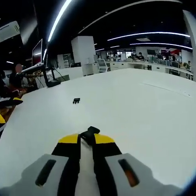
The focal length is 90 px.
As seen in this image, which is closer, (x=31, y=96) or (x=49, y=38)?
(x=31, y=96)

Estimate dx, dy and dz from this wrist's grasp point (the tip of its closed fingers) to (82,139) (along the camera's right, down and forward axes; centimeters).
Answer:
(-1.9, 1.3, -0.2)

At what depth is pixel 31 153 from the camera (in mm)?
93

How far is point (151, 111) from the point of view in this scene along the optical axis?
7.04 inches

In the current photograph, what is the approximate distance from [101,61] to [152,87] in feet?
10.584

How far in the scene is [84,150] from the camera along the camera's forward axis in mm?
111

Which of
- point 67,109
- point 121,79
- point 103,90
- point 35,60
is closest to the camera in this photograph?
point 67,109

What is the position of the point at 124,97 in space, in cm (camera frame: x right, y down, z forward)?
(8.5, -0.3, 26.4)

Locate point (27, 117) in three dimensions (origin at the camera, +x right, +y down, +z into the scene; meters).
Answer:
(-0.213, 0.061, 0.193)

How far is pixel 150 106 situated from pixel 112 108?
0.103 meters

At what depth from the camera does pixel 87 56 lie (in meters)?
4.520

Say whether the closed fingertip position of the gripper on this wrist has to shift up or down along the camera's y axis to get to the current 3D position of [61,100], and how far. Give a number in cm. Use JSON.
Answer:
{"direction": "up", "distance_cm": 4.7}

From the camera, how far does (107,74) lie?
0.671 metres

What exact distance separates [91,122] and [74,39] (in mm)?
5578

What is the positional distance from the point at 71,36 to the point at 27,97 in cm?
524.5

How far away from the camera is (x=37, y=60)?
629mm

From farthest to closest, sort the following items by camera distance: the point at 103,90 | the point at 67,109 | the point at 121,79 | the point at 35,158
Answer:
the point at 121,79, the point at 103,90, the point at 67,109, the point at 35,158

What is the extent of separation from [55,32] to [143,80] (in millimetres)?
4688

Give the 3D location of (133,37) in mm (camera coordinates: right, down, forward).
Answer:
(2312, -3672, 4000)

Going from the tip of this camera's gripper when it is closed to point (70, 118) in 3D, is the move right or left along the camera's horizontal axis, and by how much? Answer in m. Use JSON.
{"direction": "left", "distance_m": 0.057}

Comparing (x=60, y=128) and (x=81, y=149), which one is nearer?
(x=81, y=149)

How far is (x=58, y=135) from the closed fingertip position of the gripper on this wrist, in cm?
7.2

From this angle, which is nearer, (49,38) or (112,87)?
(112,87)

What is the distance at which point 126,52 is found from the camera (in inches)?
199.13

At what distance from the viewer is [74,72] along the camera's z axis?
206.6 centimetres

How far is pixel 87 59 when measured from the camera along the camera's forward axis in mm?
4476

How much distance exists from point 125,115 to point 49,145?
0.163 m
